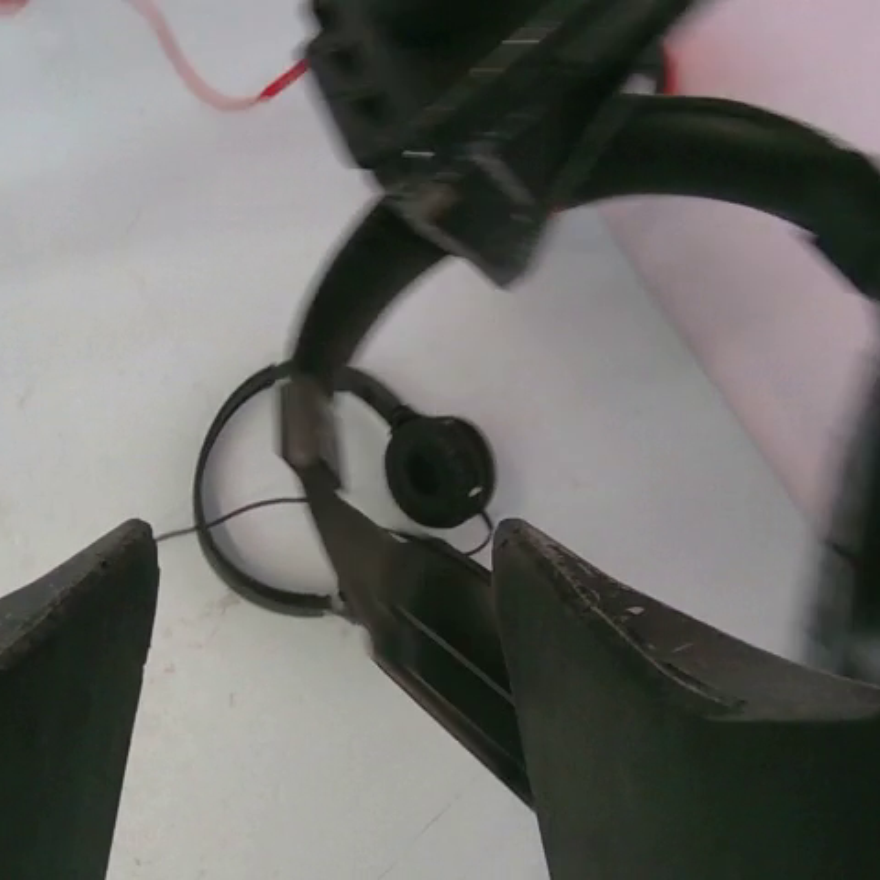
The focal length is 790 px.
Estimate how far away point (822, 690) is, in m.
0.07
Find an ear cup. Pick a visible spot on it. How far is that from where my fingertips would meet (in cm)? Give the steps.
Where the fingertips would meet: pixel (321, 536), depth ≈ 14.9 cm
Ear cup: pixel (440, 472), depth ≈ 46.5 cm
Ahead = object depth − fingertip depth = 46.5 − 14.9 = 31.6 cm
Right of the fingertips ≈ 6.8 cm
Down from the fingertips ≈ 0.0 cm
Total distance = √(ahead² + right² + down²) = √(31.6² + 6.8² + 0.0²) = 32.3 cm
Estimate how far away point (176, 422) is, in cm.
49.1
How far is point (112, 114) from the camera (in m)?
0.58
